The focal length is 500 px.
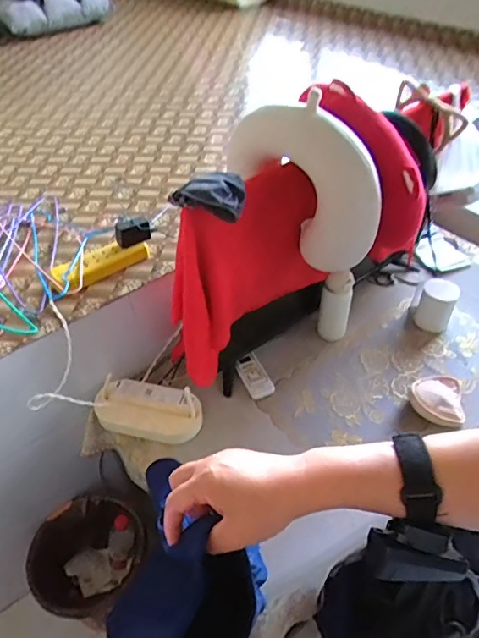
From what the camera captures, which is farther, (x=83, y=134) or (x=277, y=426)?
(x=83, y=134)

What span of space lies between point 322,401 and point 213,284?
1.222ft

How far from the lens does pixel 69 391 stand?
116.5cm

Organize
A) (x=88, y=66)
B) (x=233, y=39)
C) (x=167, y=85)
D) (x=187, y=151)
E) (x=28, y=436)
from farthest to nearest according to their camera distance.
(x=233, y=39), (x=88, y=66), (x=167, y=85), (x=187, y=151), (x=28, y=436)

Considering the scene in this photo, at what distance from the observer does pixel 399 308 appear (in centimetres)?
128.5

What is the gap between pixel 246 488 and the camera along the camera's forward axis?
1.256ft

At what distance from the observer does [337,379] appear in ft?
3.658

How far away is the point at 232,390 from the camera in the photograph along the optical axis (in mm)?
1105

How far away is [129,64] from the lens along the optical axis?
2.236 metres

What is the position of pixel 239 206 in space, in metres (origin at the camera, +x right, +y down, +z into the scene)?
(0.001, -0.176, 0.776)

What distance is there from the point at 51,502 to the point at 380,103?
1696 mm

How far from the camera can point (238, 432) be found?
1084 millimetres

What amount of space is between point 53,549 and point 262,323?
30.41 inches

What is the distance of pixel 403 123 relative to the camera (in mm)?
871

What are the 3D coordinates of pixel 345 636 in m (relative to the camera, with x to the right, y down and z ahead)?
(0.200, 0.597, 0.935)

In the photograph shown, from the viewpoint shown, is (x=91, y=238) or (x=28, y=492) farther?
(x=28, y=492)

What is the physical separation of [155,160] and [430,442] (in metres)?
1.251

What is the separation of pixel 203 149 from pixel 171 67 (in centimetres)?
92.8

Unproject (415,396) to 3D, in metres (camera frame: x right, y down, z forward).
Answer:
(0.362, 0.160, 1.026)

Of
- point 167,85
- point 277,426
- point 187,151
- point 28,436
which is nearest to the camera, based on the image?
point 277,426

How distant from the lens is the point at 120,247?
1.044 m

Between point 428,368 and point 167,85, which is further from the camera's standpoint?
point 167,85

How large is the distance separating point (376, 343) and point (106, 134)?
3.504ft
